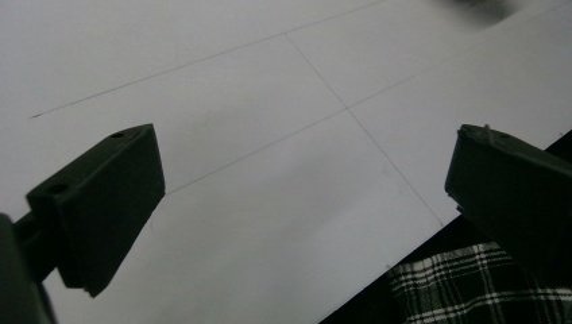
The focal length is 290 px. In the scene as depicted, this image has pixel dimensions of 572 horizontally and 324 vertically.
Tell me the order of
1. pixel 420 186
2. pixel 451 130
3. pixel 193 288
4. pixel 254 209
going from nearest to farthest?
1. pixel 193 288
2. pixel 254 209
3. pixel 420 186
4. pixel 451 130

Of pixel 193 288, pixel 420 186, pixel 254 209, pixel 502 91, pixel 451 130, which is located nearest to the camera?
pixel 193 288

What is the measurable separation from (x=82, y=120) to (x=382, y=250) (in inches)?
8.39

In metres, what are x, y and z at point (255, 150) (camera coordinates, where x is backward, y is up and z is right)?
(-0.202, 0.008, -0.021)

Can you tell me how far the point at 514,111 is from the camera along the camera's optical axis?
0.252 meters

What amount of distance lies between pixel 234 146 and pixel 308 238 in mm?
79

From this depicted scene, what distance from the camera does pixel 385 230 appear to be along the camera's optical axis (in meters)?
0.188

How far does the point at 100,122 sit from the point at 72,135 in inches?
0.73

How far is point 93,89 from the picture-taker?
0.208 m

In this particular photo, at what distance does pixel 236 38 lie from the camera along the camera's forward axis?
249 mm

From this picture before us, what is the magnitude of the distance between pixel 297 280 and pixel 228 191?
0.223ft

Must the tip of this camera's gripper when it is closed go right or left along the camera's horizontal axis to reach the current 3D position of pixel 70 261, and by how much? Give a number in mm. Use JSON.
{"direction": "left", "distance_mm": 49}

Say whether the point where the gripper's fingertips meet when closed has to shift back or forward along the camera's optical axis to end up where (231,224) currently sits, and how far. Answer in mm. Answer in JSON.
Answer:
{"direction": "forward", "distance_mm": 69}

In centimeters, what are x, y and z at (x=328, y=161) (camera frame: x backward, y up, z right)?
(-20.5, 0.1, 3.0)

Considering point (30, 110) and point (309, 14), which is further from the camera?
point (309, 14)

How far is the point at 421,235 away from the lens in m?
0.189

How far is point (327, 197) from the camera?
193 mm

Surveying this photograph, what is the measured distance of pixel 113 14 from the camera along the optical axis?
244mm

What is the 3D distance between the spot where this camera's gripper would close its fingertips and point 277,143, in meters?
0.100

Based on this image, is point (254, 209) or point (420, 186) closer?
point (254, 209)

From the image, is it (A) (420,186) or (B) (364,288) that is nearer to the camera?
(B) (364,288)

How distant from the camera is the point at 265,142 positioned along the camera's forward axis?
206mm

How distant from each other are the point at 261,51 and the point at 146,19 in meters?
0.101

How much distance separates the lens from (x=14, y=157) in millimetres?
178

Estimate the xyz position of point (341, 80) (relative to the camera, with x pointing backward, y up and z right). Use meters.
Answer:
(-0.242, 0.068, 0.046)

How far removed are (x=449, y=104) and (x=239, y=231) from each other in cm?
20.1

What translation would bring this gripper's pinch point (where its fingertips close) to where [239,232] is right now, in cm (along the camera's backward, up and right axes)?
(-6.7, -4.7, -3.3)
